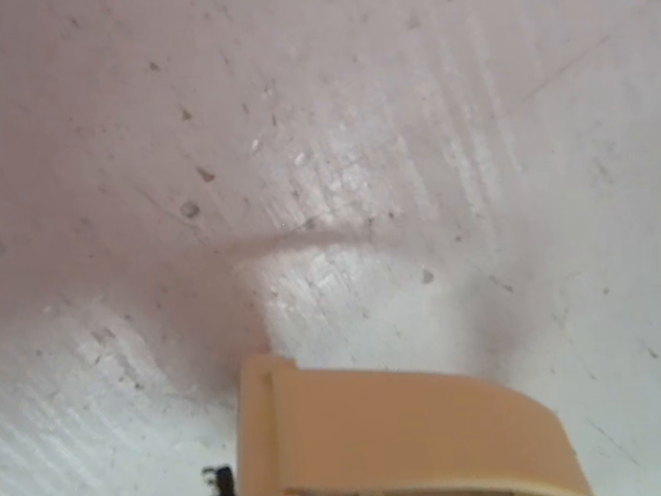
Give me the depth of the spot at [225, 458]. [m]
Around 0.12 meters.
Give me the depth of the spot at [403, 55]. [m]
Around 0.09 meters.
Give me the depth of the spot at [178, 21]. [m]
Around 0.08 meters.
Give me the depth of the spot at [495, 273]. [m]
Around 0.11 meters.
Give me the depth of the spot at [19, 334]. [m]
Around 0.09 meters.
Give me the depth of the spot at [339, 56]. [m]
Around 0.09 meters.
